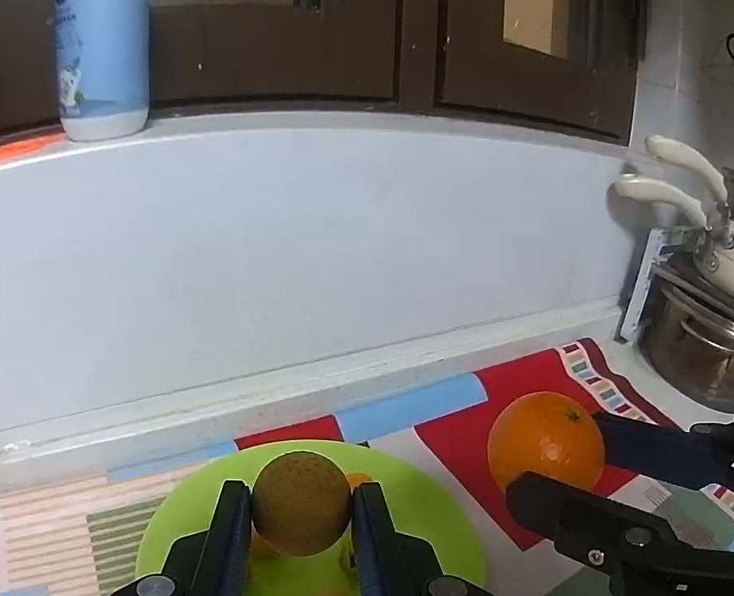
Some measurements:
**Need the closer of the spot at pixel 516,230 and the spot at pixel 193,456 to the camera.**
the spot at pixel 193,456

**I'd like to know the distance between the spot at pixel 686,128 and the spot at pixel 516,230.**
355 millimeters

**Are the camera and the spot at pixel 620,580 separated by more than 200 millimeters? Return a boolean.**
false

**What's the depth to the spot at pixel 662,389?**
521 millimeters

